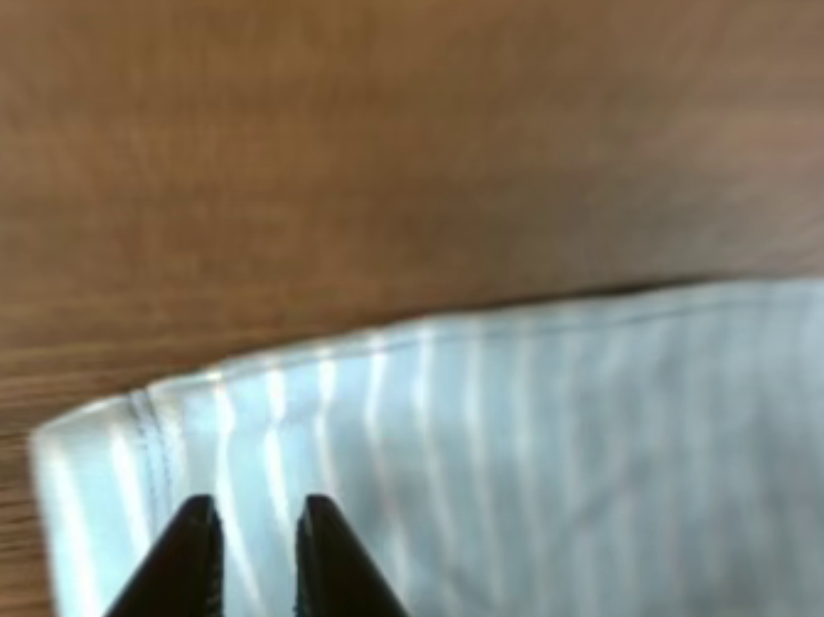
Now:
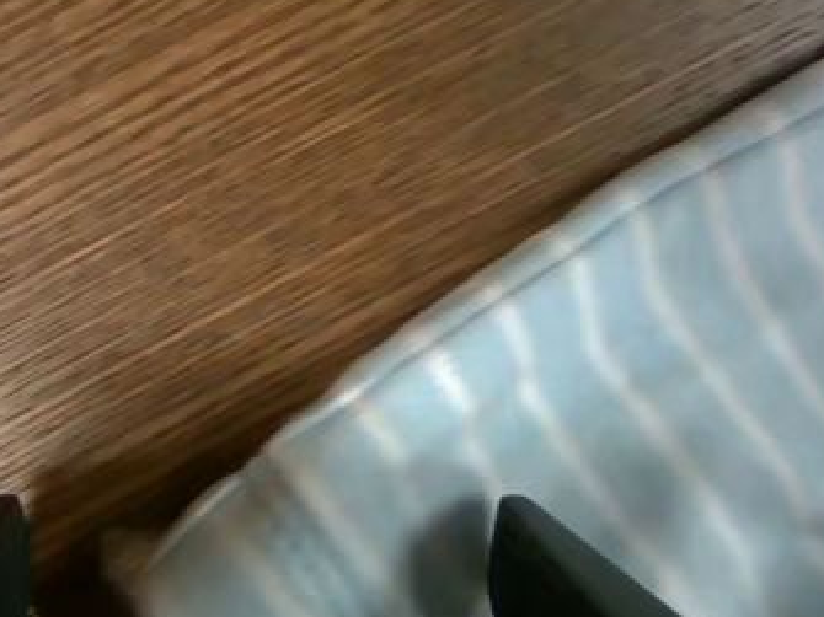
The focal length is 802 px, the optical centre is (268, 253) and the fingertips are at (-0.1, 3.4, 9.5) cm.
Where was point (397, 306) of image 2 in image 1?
[264, 337]
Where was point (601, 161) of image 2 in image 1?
[422, 303]
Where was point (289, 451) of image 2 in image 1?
[162, 394]
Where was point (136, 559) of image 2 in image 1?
[36, 424]
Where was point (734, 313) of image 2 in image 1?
[459, 427]
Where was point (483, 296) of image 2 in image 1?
[317, 351]
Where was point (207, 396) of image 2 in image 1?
[125, 343]
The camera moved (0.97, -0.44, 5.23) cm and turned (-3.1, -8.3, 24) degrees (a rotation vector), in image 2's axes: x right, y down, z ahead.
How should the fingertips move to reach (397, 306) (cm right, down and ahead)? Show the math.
Same point in image 1: (264, 337)
Lens distortion: small
Corrected for the turn = (264, 337) rotated by (3.1, 8.3, -24) degrees = (403, 265)
Disparity in y = 265 - 306 = -41 px
Pixels from centre = 265 - 253 = 12 px
Depth = (focal length · move down - pixels from centre · move ahead) / disparity = (802 · (-0.44) - 12 · 5.23) / (-41) = (-352.88 - 62.76) / (-41) = -415.64 / (-41) = 10.1 cm
Right of the camera = (x - centre x) · depth / focal length = (397 - 268) · 10.1 / 802 = 1.6 cm
Down from the camera = (y - centre y) · depth / focal length = (306 - 253) · 10.1 / 802 = 0.7 cm
From the fingertips = (right, down, depth) - fingertips = (1.6, 0.7, 10.1) - (-0.1, 3.4, 9.5) = (1.7, -2.7, 0.6) cm
Between the fingers? no
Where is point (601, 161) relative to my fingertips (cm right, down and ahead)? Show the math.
Same point in image 1: (422, 303)
Lens distortion: small
Corrected for the turn = (422, 303) rotated by (3.1, 8.3, -24) degrees = (542, 168)
Disparity in x = 542 - 601 = -59 px
Pixels from centre = 542 - 268 = 274 px
Depth = (focal length · move right - pixels from centre · move ahead) / disparity = (802 · 0.97 - 274 · 5.23) / (-59) = (777.94 - 1433.02) / (-59) = -655.08 / (-59) = 11.1 cm
Right of the camera = (x - centre x) · depth / focal length = (601 - 268) · 11.1 / 802 = 4.6 cm
Down from the camera = (y - centre y) · depth / focal length = (161 - 253) · 11.1 / 802 = -1.3 cm
From the fingertips = (right, down, depth) - fingertips = (4.6, -1.3, 11.1) - (-0.1, 3.4, 9.5) = (4.7, -4.7, 1.6) cm
Between the fingers? no
